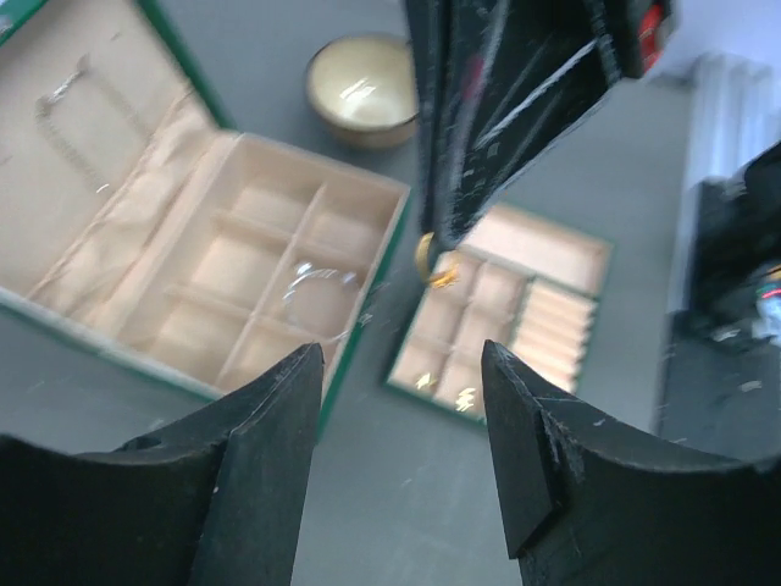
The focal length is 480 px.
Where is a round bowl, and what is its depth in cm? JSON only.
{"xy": [361, 94], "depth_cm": 52.5}
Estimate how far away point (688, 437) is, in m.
0.412
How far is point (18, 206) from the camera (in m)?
0.296
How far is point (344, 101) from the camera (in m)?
0.514
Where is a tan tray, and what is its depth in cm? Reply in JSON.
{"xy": [525, 293], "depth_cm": 44.4}
